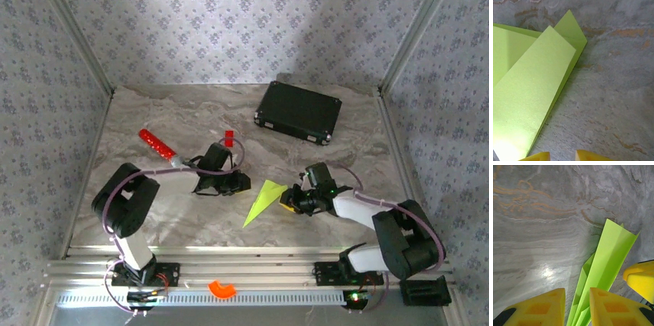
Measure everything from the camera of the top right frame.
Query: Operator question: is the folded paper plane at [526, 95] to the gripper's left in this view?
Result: Yes.
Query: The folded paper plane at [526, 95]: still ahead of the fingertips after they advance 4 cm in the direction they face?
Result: No.
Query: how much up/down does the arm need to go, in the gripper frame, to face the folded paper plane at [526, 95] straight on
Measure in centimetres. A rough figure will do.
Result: On the wrist cam picture, the folded paper plane at [526, 95] is away from where the fingers aim, vertically, by 3 cm up.
